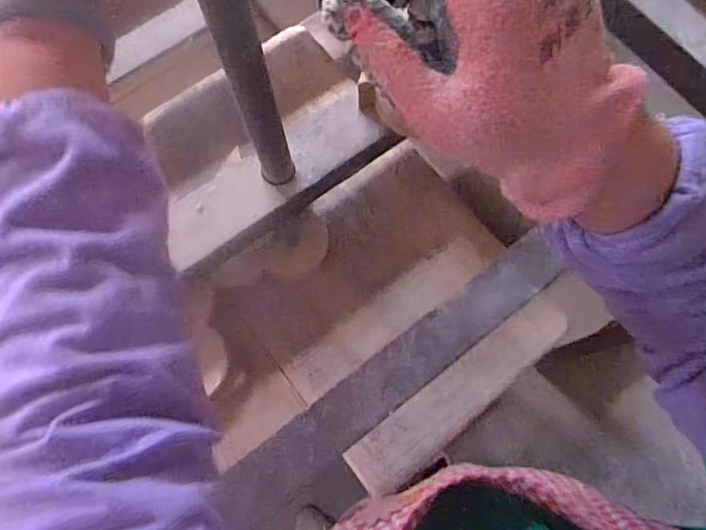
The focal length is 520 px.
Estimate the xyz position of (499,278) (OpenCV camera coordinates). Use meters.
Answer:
(0.130, 0.012, 0.465)

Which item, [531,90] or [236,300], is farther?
[236,300]

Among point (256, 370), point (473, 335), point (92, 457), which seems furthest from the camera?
point (256, 370)

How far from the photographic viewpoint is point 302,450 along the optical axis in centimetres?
42.3

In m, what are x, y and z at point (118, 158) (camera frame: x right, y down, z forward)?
(-0.119, -0.054, 0.260)

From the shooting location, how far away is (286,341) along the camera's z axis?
1.740 ft

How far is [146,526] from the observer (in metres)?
0.22

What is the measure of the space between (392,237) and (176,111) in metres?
0.30

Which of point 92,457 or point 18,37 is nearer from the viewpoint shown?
point 92,457

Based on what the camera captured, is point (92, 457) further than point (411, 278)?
No

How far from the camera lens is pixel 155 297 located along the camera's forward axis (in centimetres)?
26.5

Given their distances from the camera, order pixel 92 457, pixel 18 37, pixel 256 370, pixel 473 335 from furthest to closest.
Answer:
pixel 256 370, pixel 473 335, pixel 18 37, pixel 92 457

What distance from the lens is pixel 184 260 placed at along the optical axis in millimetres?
460

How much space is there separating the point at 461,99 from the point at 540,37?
0.115 feet

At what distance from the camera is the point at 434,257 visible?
557 millimetres

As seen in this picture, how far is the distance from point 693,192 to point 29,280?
1.002 feet

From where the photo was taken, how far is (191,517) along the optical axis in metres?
0.23

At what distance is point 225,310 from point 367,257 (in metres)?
0.16

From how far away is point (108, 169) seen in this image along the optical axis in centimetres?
25.5

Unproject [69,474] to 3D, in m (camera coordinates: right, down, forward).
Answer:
(-0.119, 0.088, 0.216)

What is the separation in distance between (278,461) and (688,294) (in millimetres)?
311

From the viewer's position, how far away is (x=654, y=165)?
236 millimetres

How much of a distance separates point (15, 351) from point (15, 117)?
4.32 inches
